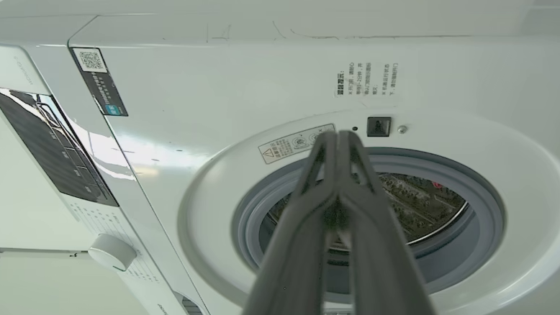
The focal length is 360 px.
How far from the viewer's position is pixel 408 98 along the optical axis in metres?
0.27

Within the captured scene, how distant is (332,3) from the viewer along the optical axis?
0.961 ft

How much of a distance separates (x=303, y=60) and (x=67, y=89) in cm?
20.0

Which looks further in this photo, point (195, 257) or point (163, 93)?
point (195, 257)

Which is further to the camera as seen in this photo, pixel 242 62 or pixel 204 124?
pixel 204 124

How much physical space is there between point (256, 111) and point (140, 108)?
10.0 cm

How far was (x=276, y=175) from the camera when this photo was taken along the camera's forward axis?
0.39 metres

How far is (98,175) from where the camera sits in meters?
0.40

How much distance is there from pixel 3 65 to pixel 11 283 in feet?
5.53

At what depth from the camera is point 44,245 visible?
162.7cm

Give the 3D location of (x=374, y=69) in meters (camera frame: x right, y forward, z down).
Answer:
(0.071, 0.258, -0.067)

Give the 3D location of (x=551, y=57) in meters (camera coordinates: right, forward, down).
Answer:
(0.202, 0.231, -0.074)

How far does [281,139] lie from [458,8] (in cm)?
19.7

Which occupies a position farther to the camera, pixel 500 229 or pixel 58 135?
pixel 500 229

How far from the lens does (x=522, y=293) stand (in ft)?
1.60

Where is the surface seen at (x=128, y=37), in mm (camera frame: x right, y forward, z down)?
(-114, 277, -91)

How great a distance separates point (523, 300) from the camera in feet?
1.64

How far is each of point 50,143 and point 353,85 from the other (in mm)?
299

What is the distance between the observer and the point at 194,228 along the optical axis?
18.26 inches

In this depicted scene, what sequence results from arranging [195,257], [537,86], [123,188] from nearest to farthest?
[537,86], [123,188], [195,257]

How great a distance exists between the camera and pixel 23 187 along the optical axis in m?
1.36

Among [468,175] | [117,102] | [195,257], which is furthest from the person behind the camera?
[195,257]

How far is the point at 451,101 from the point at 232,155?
21.4 cm
